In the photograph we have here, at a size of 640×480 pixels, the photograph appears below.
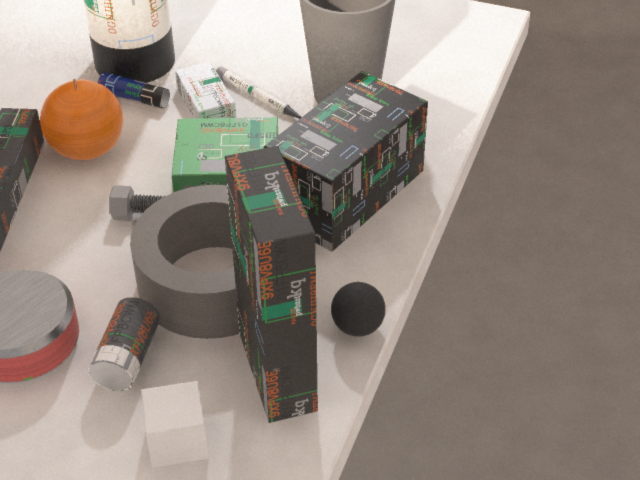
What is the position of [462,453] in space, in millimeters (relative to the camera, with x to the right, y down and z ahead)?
(219, 328, 1793)

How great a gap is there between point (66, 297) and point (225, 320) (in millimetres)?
115

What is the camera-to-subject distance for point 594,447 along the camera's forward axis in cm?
179.9

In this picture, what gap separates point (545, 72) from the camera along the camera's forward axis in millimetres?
2503

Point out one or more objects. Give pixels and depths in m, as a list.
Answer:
- pen [256, 92]: 1.055 m

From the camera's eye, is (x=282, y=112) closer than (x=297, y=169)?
No

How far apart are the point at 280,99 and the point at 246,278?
0.341 meters

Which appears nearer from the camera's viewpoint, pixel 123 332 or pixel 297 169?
pixel 123 332

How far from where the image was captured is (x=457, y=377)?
190.1 centimetres

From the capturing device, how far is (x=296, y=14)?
45.72 inches

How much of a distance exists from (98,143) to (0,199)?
9.9 centimetres

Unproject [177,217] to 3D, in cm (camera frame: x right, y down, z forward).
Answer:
(-10.8, -1.7, 88.7)

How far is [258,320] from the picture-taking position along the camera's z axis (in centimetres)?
74.2

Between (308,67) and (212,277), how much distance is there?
331 millimetres

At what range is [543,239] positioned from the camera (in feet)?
6.996

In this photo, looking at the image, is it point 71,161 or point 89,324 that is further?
point 71,161

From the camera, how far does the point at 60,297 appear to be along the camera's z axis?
0.837 meters

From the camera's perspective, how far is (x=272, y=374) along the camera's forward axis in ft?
2.505
